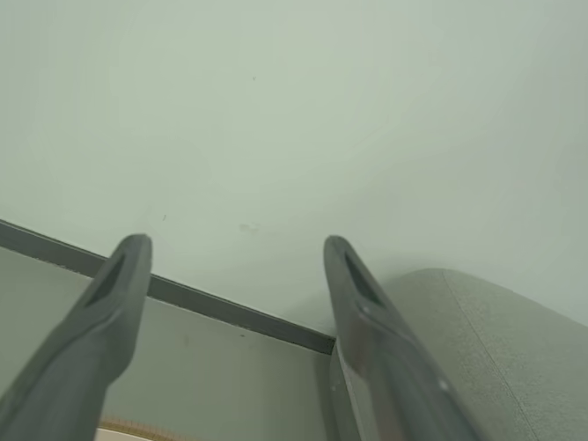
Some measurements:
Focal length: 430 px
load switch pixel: Not found
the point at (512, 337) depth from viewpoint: 601 millimetres
